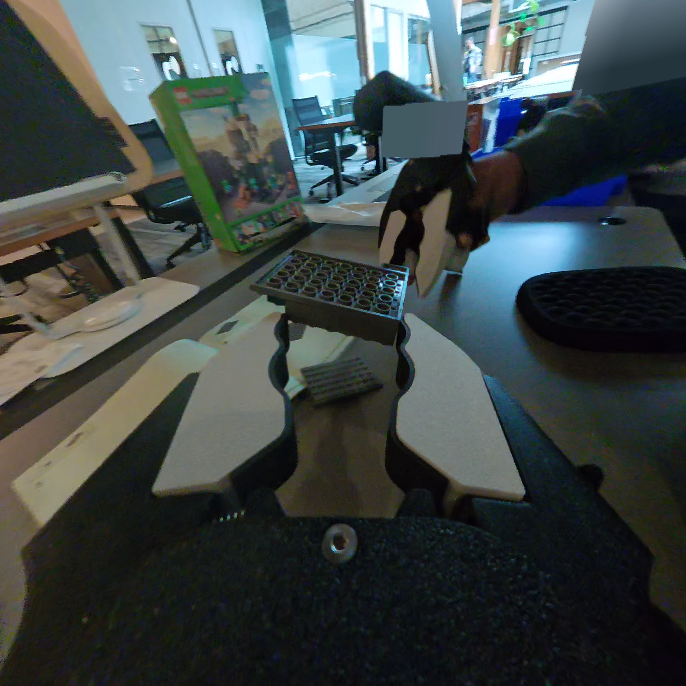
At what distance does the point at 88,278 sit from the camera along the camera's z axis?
5.914ft

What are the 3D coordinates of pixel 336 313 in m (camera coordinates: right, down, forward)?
(-0.003, -0.012, 0.123)

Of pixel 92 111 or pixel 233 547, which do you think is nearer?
pixel 233 547

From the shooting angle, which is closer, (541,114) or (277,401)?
(277,401)

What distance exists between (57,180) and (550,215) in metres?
0.733

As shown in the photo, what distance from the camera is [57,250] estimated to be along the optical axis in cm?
127.9

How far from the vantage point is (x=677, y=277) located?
1.003ft

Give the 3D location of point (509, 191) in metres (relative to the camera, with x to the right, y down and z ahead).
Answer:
(0.165, -0.151, 0.295)

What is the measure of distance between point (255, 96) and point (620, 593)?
706mm

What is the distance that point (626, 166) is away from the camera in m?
0.282

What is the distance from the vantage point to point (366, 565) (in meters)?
0.048

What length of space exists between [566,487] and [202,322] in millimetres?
425

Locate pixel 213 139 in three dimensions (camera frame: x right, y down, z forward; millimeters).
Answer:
(-218, -343, 500)

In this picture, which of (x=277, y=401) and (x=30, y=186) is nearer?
(x=277, y=401)

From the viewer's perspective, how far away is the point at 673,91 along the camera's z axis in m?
0.252

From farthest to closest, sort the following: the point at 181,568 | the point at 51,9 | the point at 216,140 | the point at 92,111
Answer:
the point at 51,9, the point at 216,140, the point at 92,111, the point at 181,568

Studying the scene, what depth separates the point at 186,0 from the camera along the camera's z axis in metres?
4.045

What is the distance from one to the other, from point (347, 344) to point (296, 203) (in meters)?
0.456

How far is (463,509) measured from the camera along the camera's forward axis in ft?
0.205

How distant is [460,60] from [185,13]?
539.0 cm

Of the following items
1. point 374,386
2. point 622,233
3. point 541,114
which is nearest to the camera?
point 374,386

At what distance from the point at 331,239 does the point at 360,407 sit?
16.28 inches

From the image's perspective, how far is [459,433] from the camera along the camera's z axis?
73 millimetres
